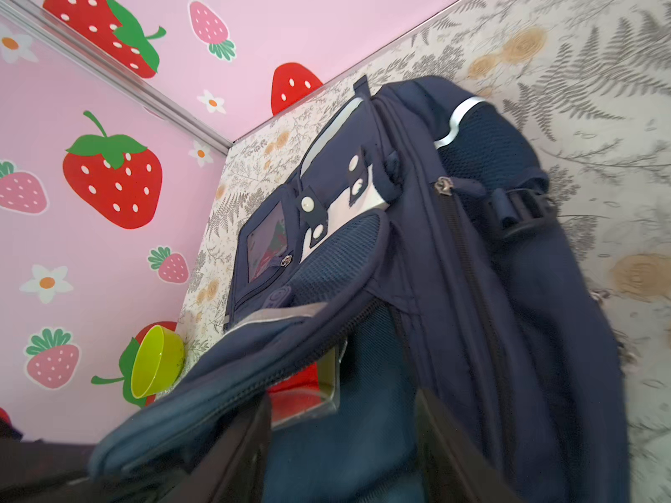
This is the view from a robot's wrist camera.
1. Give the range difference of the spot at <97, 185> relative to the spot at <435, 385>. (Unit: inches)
about 17.6 inches
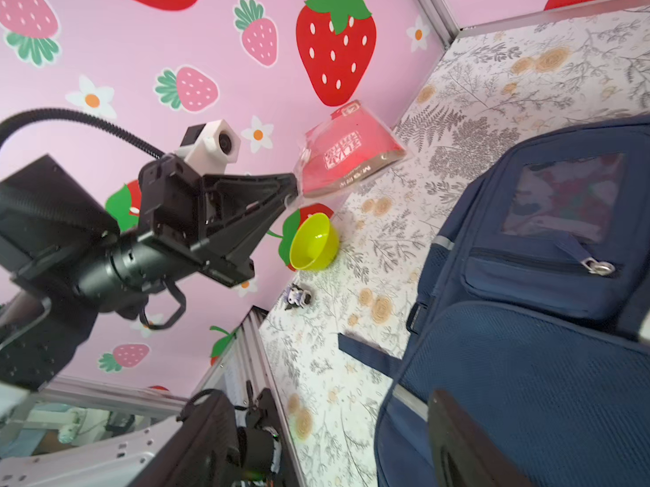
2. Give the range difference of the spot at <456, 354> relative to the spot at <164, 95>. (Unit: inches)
about -10.2 inches
